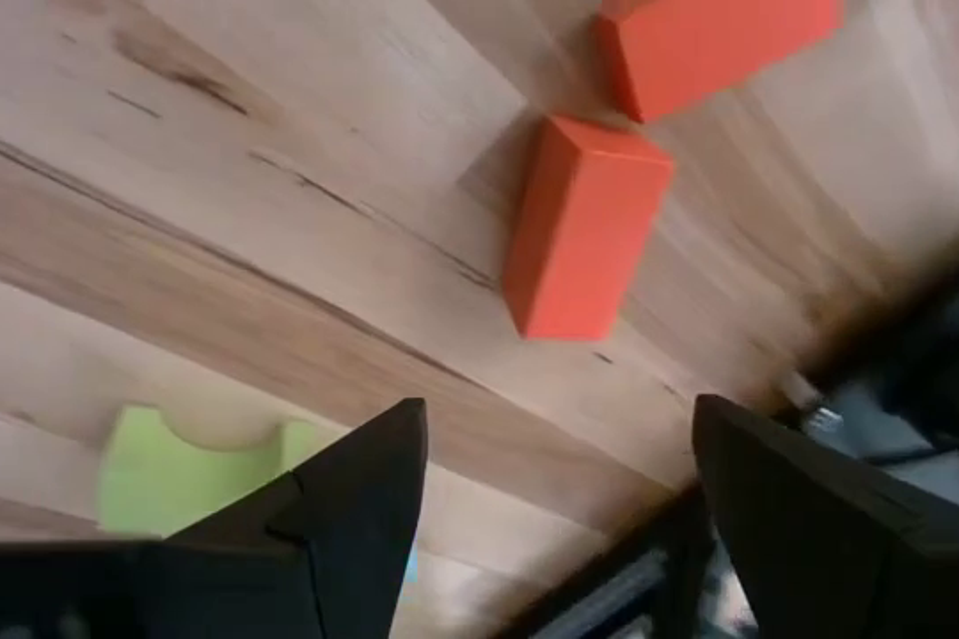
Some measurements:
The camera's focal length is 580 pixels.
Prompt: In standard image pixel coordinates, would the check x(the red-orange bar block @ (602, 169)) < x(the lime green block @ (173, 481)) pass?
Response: no

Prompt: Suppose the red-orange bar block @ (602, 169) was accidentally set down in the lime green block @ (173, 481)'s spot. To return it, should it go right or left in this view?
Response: right

